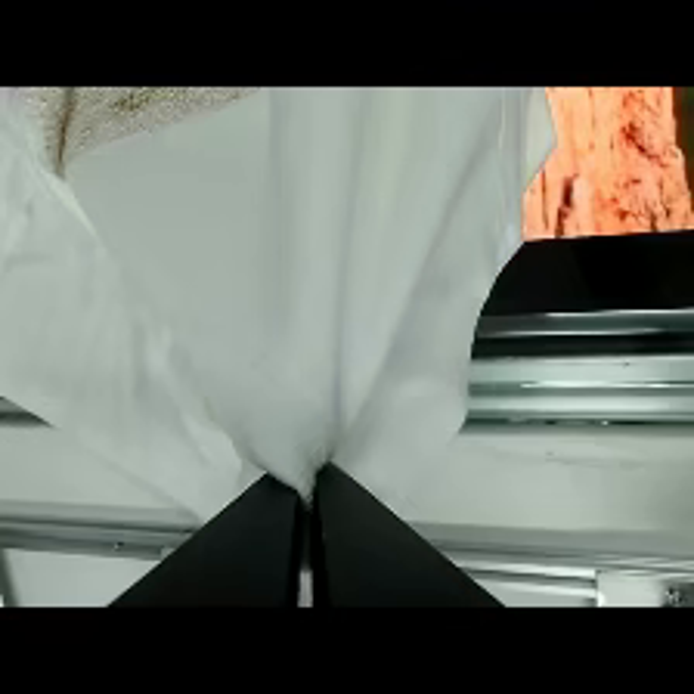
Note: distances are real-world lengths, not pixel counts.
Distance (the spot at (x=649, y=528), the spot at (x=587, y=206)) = 19 centimetres
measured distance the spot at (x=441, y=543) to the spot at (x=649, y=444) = 14 centimetres
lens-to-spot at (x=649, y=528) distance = 40 centimetres
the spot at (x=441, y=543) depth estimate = 45 centimetres
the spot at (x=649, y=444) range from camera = 39 centimetres
